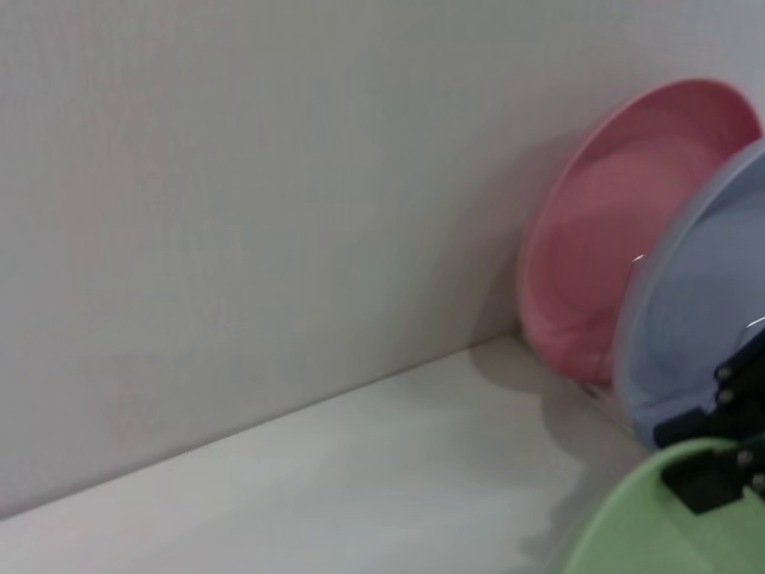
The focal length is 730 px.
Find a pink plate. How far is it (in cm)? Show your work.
Pixel: (649, 156)
Edges: (539, 351), (707, 79)
Size in pixels = sqrt((707 - 539)**2 + (351 - 79)**2) = 320 px
Physical size ~ 18.8 cm
Distance = focal length * physical size / size in pixels = 730 * 18.8 / 320 = 42.9 cm
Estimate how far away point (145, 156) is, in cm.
33.5
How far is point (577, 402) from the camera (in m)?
0.482
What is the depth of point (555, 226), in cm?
43.2
